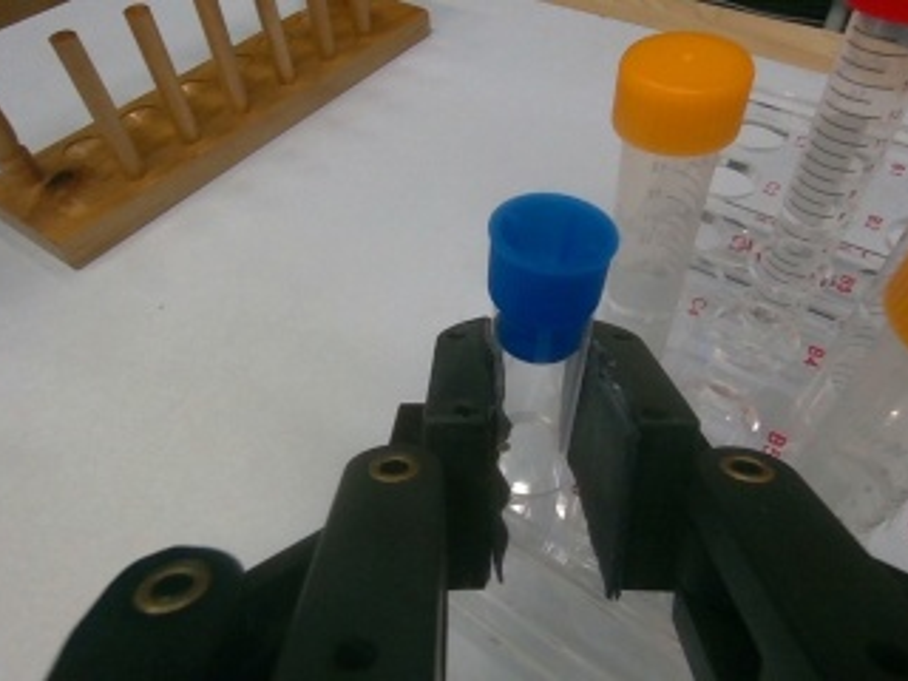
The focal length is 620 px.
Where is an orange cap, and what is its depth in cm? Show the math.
Position in the image: (685, 78)
Opposite edges: (616, 86), (743, 101)
Span in pixels = √((743 - 616)² + (101 - 86)²) = 128 px
Physical span ≈ 1.9 cm
Depth = focal length · physical span / span in pixels = 620 · 1.9 / 128 = 9.2 cm
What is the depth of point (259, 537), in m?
0.175
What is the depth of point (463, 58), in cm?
34.9
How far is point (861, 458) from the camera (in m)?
0.092
